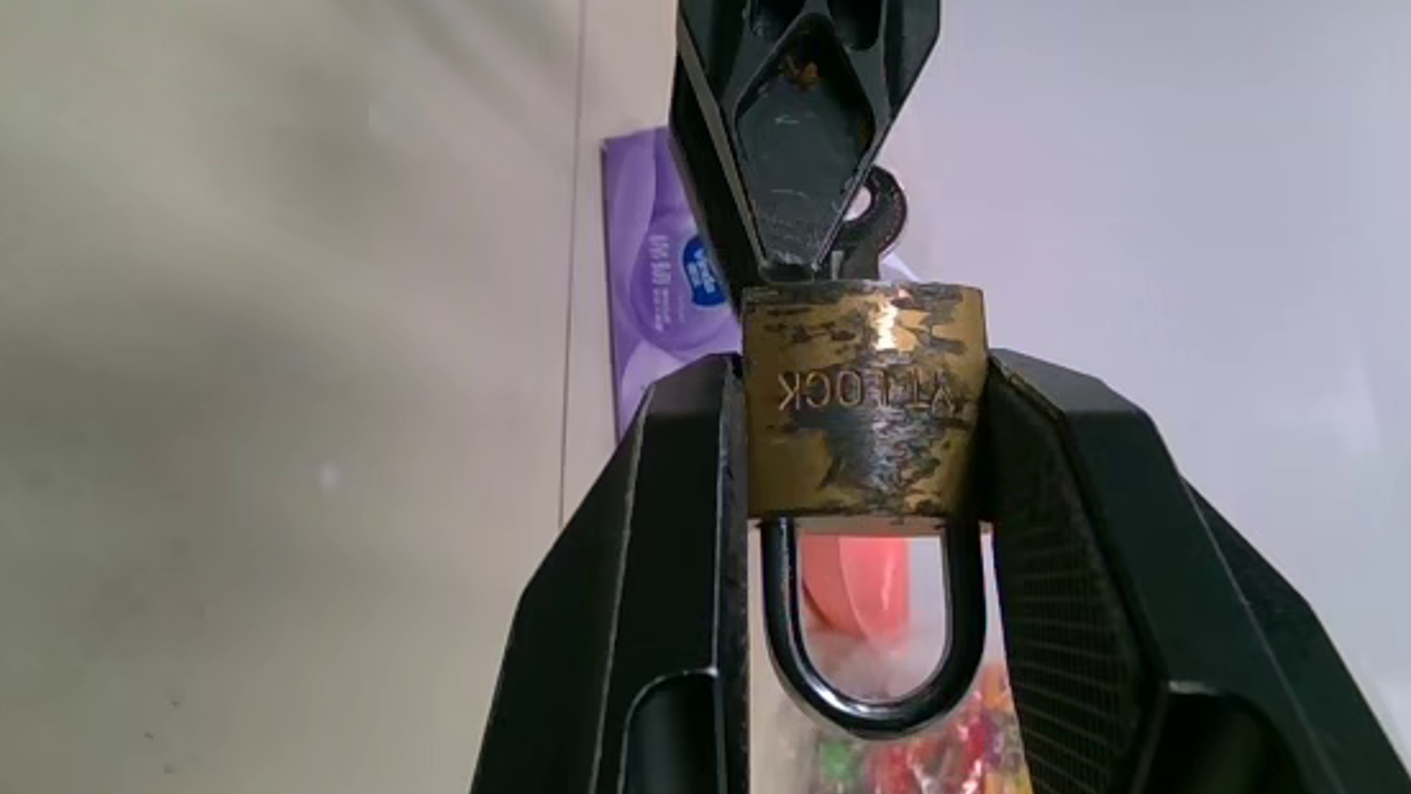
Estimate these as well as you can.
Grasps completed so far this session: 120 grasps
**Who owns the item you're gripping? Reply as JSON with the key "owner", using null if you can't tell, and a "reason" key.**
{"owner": null, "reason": "The photo doesn't show who owns it."}

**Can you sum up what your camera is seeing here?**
Black gripper fingers hold a worn brass padlock upside down, with a purple packet, something pinkish-red and a colourful bag on a pale surface behind it.

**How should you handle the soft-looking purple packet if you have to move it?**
Grip it gently near the middle so the wrapping isn't crushed or torn.

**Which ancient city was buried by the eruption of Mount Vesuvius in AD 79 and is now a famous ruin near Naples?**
Pompeii

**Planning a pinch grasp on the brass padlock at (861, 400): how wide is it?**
Edge to edge, the brass padlock at (861, 400) spans 0.8 inches.

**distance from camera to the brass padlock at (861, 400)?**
Looking through the camera, the brass padlock at (861, 400) is about 3.6 inches away.

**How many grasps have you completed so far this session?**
120 grasps

